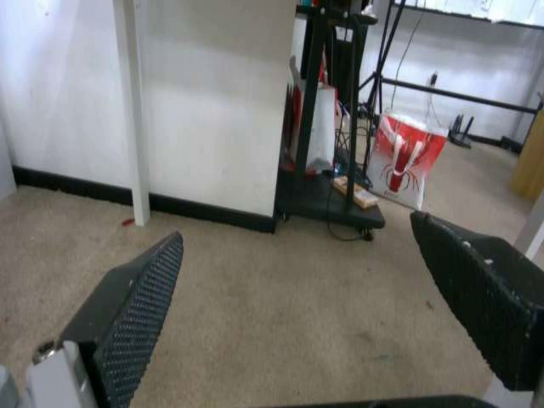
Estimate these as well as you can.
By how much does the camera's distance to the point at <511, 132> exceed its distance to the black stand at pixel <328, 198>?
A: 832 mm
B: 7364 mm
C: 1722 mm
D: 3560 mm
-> C: 1722 mm
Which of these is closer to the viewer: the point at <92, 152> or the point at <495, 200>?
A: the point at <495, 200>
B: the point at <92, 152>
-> B: the point at <92, 152>
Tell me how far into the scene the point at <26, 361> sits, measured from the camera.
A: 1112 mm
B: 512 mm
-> B: 512 mm
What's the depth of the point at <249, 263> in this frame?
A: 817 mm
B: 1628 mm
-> A: 817 mm
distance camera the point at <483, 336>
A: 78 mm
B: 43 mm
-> A: 78 mm
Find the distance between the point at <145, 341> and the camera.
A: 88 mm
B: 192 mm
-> A: 88 mm
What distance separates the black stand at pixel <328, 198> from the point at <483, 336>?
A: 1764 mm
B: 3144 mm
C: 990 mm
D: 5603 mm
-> C: 990 mm
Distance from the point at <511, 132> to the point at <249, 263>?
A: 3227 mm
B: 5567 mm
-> A: 3227 mm
